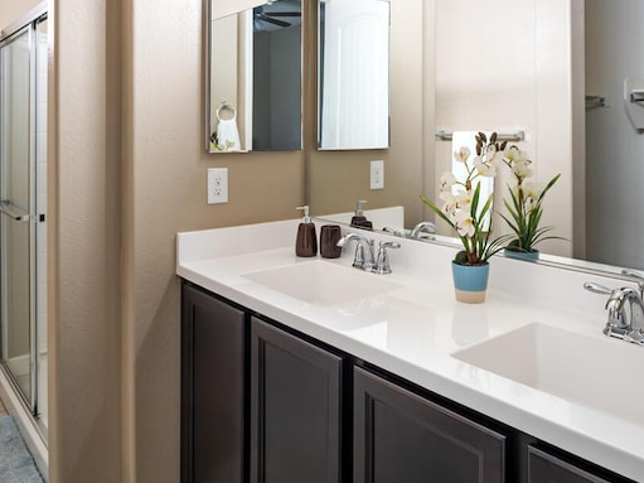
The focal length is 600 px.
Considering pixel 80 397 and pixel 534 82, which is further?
pixel 80 397

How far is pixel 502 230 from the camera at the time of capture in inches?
62.4

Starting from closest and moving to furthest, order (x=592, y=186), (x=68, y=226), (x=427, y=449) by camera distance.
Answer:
(x=427, y=449), (x=592, y=186), (x=68, y=226)

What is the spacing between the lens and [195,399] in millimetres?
1866

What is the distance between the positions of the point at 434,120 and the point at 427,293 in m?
0.53

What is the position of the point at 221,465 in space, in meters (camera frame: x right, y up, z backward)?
(-0.29, -0.65, -1.74)

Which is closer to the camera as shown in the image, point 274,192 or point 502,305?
point 502,305

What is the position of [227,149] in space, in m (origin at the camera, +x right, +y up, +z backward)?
(-0.31, 0.30, -1.98)

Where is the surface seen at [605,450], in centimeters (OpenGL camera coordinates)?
(38, -28, -79)

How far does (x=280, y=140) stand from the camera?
6.97ft

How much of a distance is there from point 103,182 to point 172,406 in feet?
2.42

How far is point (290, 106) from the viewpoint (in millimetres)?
2153

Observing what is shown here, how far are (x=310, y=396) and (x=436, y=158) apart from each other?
82 centimetres

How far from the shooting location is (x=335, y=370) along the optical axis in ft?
4.17

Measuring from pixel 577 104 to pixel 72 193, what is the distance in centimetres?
139

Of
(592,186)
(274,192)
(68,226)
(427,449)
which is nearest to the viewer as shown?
(427,449)

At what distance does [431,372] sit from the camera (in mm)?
1036

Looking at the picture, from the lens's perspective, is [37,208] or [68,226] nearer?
[68,226]

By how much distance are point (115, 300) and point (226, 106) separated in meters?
0.71

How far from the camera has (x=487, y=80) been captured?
1622 millimetres

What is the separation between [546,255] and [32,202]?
1.99 meters

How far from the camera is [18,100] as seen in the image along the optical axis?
2639 millimetres

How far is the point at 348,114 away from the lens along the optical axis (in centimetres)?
209
